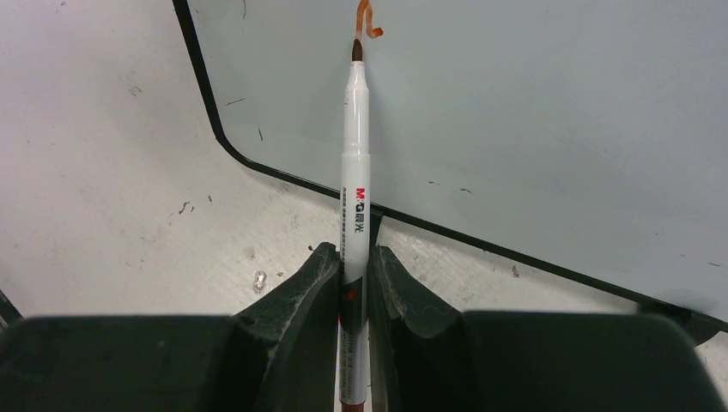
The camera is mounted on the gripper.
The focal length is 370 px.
[request] How far into the scene is the point at x=597, y=305, counting from the camera (millimeters)? No need to be exact. Number only.
[reply] 182
[request] What's the camera depth reading for the point at x=672, y=189 (millimeters)? No need to be exact. Number only.
[reply] 118
[request] is the point at x=504, y=137 closer than 200 mm to the camera
(yes/no)
[reply] yes
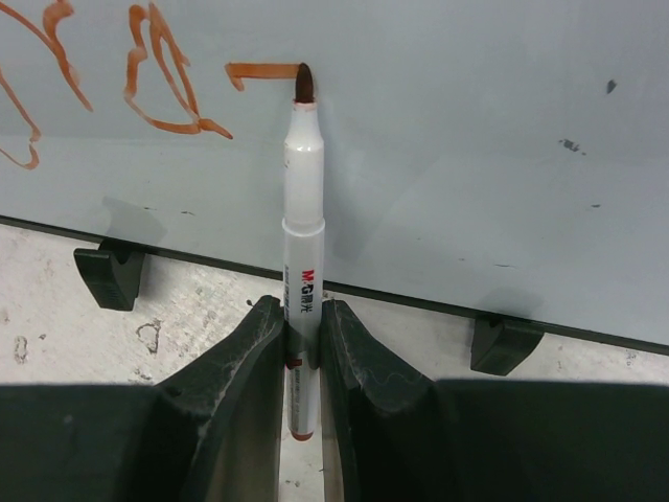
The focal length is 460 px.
[request] How far into the scene is the point at x=425, y=83, counting from the camera (millimeters)? No need to be exact. Number only.
[reply] 81
[request] What's the camera depth reading for the point at x=474, y=250 (millimeters)? No need to be exact. Number only.
[reply] 123
[request] is the point at x=615, y=271 closer than 200 mm to the camera
(yes/no)
[reply] yes
